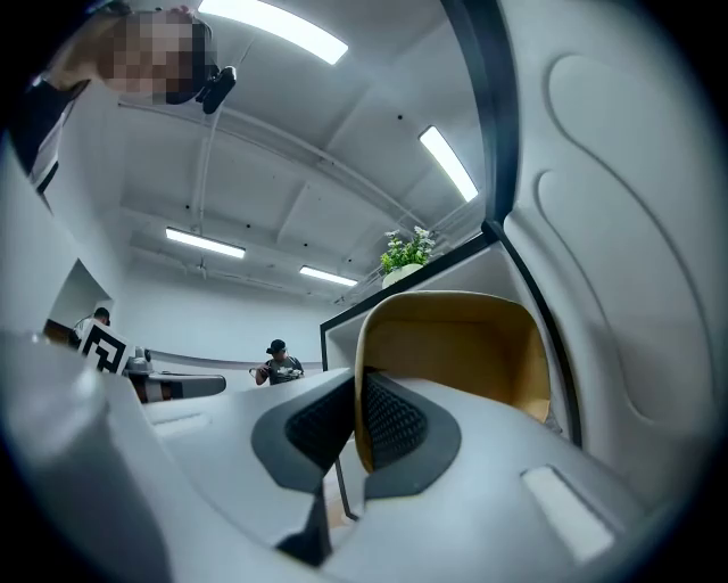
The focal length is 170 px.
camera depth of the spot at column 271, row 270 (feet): 11.4
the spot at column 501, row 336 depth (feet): 0.5
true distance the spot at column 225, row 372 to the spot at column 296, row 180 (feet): 11.4
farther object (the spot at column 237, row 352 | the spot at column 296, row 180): spot at column 237, row 352
